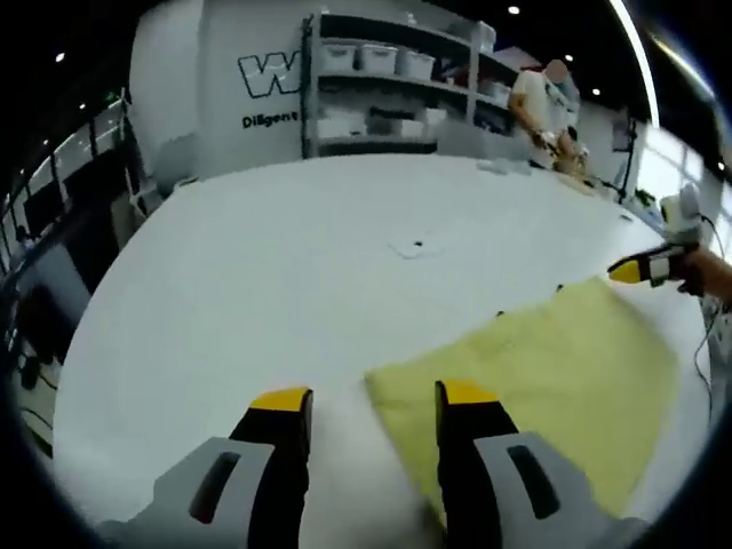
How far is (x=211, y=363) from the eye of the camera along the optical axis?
0.485 ft

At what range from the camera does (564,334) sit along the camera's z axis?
0.17 metres

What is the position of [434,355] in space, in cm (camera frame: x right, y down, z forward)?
(4.6, 5.8, 16.5)

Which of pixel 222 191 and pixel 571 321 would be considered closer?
pixel 571 321

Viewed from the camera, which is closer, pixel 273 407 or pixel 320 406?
pixel 273 407

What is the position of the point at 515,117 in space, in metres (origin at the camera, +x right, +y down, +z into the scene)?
(0.926, -1.006, 1.112)

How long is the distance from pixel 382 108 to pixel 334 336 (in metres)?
2.68

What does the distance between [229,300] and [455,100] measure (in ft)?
10.81

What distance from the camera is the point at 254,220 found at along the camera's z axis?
0.34 meters

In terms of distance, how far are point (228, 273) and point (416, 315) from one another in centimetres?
20.2

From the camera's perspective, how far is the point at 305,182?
0.50 metres

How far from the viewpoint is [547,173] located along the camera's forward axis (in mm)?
1067

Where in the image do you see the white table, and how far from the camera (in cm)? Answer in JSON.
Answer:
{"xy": [299, 275], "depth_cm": 23.8}

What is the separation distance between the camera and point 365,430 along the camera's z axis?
123mm

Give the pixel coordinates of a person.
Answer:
(547, 102)

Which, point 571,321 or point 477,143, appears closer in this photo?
point 571,321

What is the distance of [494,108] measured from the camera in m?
2.43

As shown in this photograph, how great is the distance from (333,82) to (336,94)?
0.13 metres

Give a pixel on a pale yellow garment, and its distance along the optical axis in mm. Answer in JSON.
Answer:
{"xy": [559, 372], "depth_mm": 141}

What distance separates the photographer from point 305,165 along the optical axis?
2.131 feet
